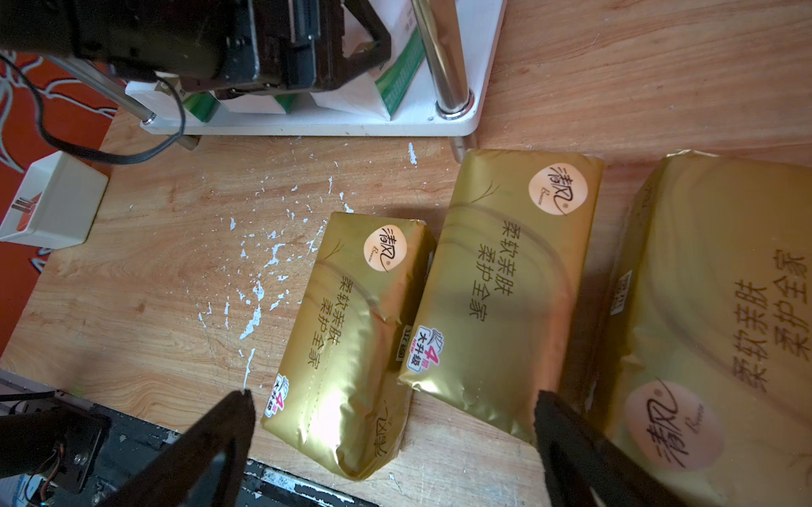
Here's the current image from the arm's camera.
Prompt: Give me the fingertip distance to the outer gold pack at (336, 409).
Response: 0.095 m

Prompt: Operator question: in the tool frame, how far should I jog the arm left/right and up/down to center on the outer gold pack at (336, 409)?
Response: 0.038 m to the left, then 0.071 m down

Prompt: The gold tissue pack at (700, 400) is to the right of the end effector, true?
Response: Yep

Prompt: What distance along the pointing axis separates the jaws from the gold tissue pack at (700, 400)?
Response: 0.018 m

